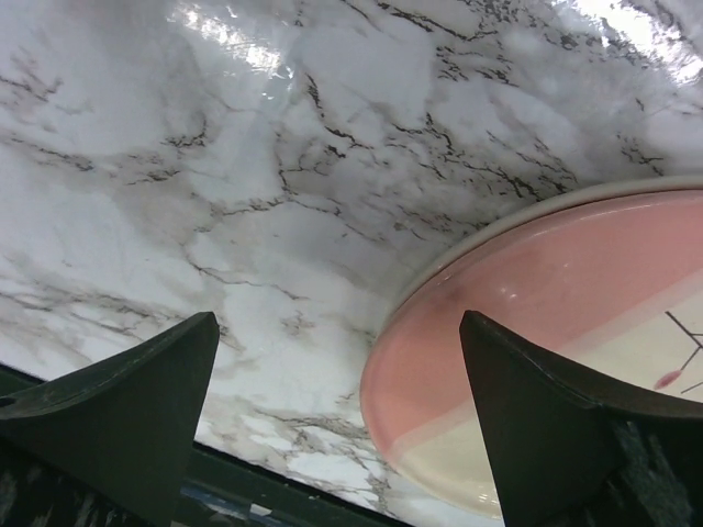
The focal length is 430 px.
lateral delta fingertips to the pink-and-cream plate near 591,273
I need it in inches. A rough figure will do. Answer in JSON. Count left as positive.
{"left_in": -3}
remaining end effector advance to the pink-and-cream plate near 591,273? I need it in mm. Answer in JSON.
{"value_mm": 7}
